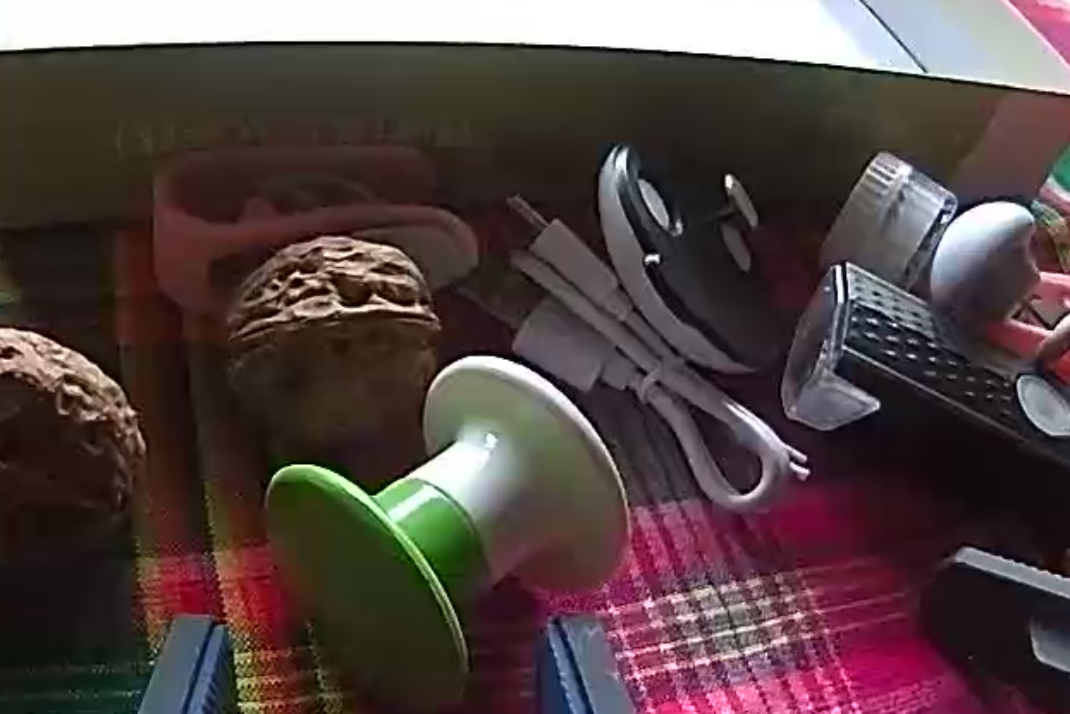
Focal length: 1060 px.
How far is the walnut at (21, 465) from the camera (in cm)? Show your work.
True size ~ 2.8 cm
Edges: (18, 562), (26, 332)
Size in pixels = sqrt((26 - 18)**2 + (562 - 332)**2) = 230 px
Depth = focal length * true size / size in pixels = 1060 * 2.8 / 230 = 12.9 cm
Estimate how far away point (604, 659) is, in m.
0.106
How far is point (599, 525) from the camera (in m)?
0.123
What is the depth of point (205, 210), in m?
0.156
